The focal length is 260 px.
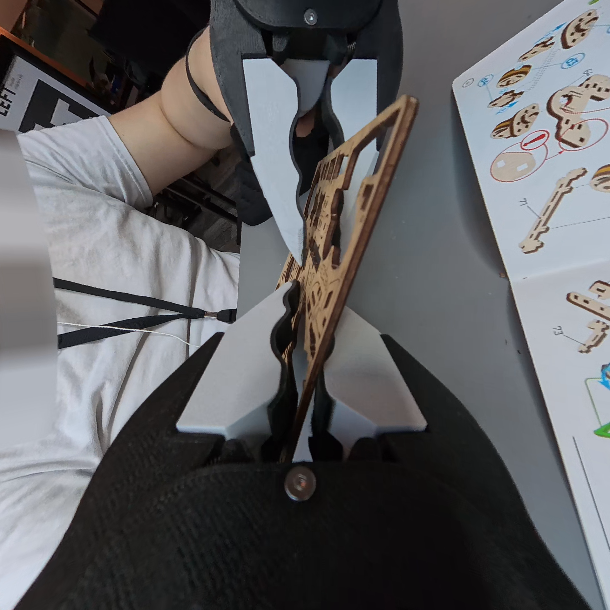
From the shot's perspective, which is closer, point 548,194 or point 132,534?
point 132,534

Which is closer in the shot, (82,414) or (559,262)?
(559,262)

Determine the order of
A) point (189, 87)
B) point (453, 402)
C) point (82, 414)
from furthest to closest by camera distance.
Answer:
point (189, 87) > point (82, 414) > point (453, 402)

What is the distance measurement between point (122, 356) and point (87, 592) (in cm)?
29.2

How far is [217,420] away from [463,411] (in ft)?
0.210

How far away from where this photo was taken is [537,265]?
0.123 m

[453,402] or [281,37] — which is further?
[281,37]

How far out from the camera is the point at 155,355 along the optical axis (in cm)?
29.6

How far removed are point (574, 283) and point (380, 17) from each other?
0.504ft

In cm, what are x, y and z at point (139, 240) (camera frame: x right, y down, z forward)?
(-21.9, -8.6, 34.0)

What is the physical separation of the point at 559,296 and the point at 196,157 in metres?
0.454

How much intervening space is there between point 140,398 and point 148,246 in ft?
0.632

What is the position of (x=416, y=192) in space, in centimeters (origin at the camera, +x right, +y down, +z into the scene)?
(7.9, -8.0, 18.2)

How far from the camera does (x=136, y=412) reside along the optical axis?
0.223 ft

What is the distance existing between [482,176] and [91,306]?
376 millimetres

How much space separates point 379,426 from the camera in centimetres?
6.4

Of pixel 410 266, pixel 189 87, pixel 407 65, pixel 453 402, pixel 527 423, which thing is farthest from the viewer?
pixel 189 87

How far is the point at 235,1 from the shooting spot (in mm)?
113

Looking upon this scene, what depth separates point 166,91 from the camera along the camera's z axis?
321 millimetres

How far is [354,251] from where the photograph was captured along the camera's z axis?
60mm

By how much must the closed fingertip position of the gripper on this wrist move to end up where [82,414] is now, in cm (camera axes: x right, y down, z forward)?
(-21.7, 12.0, 9.8)

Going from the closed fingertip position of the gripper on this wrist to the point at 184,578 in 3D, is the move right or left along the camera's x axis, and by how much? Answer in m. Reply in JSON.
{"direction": "left", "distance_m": 0.017}

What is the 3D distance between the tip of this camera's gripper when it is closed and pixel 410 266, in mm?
77

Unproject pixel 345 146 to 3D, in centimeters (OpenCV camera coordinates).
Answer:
(1.6, -6.2, 10.0)

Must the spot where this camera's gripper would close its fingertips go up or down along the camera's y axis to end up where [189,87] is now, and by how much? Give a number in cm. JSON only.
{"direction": "up", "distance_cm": 23.0}

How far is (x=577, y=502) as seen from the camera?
0.332ft

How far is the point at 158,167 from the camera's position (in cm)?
37.3
